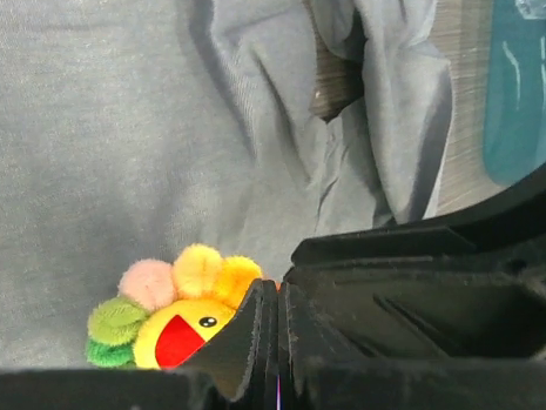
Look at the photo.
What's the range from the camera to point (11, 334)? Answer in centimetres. About 16.6 cm.
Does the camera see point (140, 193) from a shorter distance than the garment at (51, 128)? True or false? false
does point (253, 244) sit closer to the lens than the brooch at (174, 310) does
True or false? false
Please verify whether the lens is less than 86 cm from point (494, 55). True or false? true
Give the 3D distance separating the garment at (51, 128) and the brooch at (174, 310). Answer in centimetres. I get 7.7 cm.
